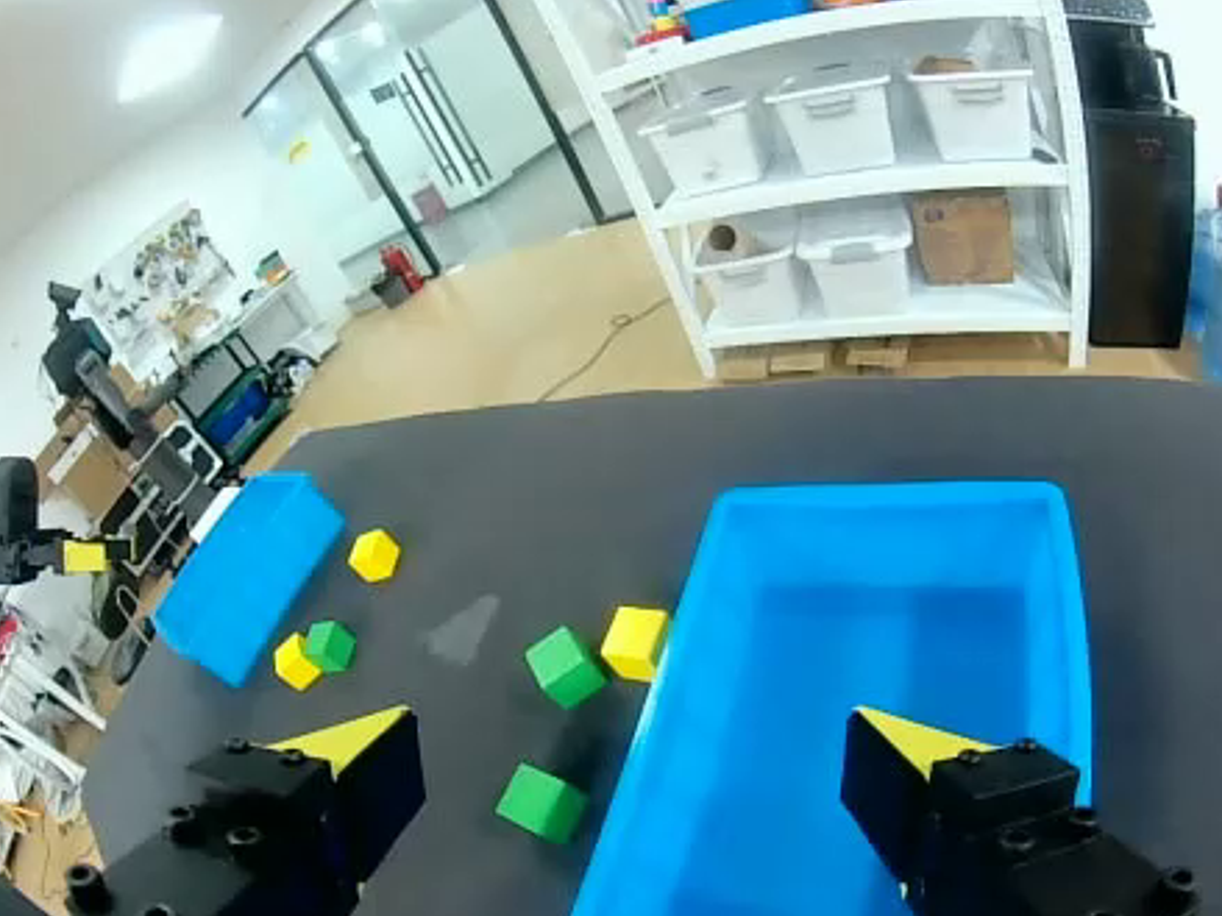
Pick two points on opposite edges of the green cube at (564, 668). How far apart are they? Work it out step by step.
Physical size ≈ 4.1 cm
Edge pixels: (544, 637), (584, 698)
Apparent size = sqrt((584 - 544)^2 + (698 - 637)^2) = 73 px
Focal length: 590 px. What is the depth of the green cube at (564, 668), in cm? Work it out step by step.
Depth = focal length * physical size / apparent size = 590 * 4.1 / 73 = 33.1 cm
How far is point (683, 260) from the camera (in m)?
1.572
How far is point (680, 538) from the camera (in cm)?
38.7
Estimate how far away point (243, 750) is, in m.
0.070
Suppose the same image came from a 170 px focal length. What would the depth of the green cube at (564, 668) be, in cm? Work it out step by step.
Depth = focal length * physical size / apparent size = 170 * 4.1 / 73 = 9.5 cm
